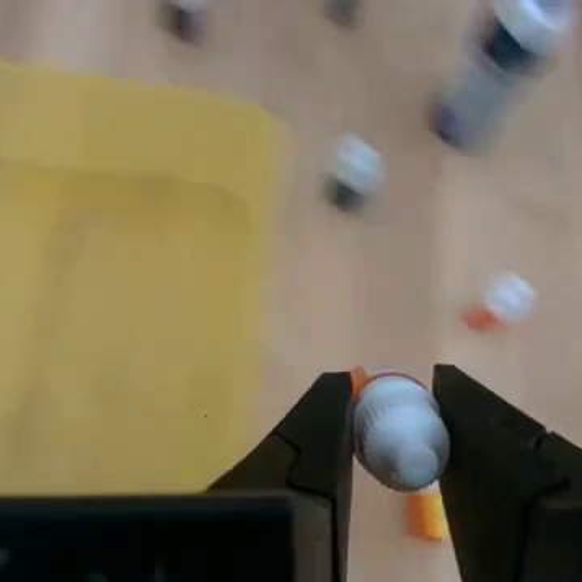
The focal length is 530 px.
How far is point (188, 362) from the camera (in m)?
0.246
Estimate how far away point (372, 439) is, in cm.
8.4
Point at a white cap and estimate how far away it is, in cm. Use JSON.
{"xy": [400, 431], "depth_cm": 8.3}
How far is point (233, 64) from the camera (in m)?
0.297
